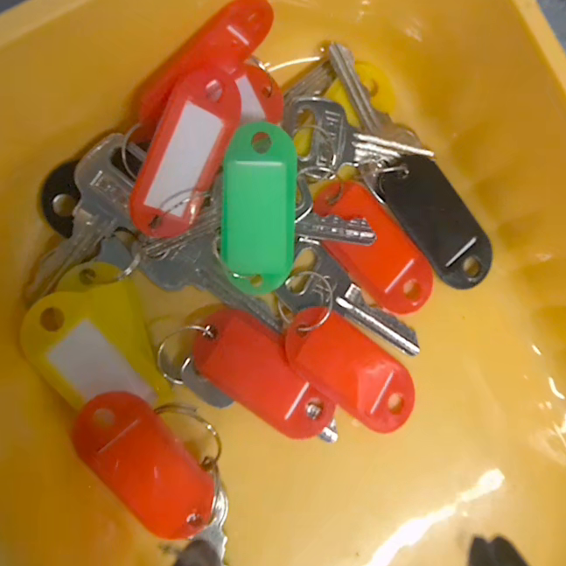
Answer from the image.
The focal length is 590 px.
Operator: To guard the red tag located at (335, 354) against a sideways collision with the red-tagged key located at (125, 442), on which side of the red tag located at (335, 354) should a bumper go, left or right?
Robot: left
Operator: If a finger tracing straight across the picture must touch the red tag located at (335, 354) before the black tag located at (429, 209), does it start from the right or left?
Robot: left
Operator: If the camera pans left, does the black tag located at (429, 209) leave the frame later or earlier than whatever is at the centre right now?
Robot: earlier
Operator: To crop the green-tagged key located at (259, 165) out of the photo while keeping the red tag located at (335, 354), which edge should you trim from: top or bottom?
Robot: top
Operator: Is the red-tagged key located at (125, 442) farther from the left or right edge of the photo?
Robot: right
